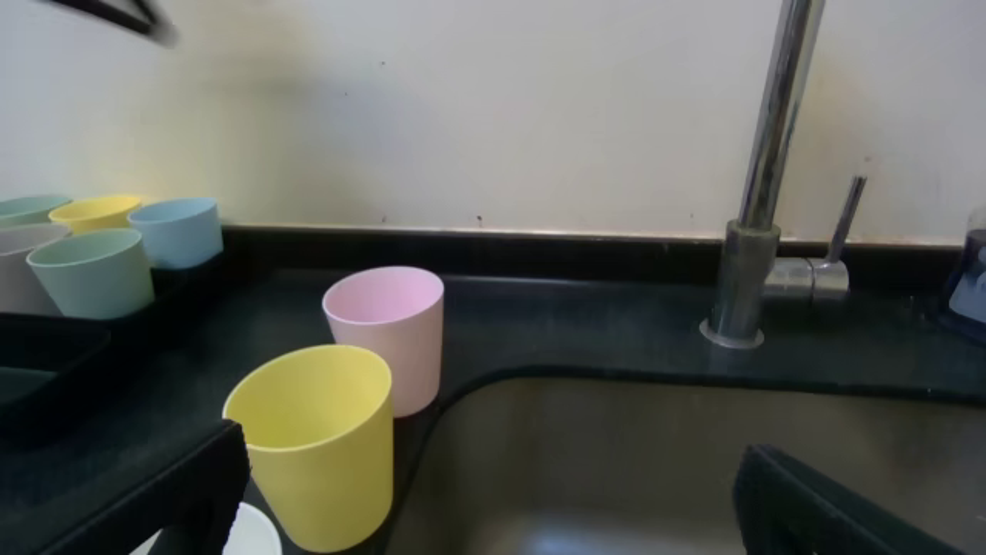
Query: What left-right shift would put the TCP in line with the pink cup? In centimeters, please.
Result: It comes to 6.6 centimetres to the left.
Query: depth of the pink cup
In centimeters, please.
Result: About 30.0 centimetres.
